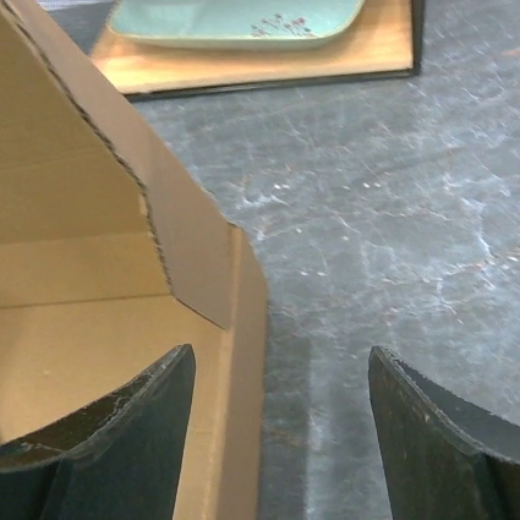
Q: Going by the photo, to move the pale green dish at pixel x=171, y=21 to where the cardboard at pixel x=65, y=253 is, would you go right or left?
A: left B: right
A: A
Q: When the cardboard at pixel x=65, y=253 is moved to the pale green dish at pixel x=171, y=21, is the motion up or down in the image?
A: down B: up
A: B
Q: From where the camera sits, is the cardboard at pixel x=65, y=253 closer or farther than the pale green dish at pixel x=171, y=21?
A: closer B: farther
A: A
